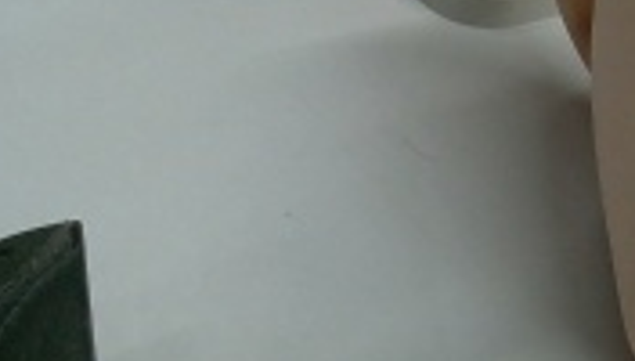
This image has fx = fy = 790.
> Is the point at (30, 333) nearer to the camera than the point at (607, 258), or the other way round?
The point at (30, 333), I think.
> What's the camera's distance to the point at (283, 250)?
Somewhere near 18.3 cm.
> In this image, is the point at (308, 200) over 40 cm away from the camera?
No
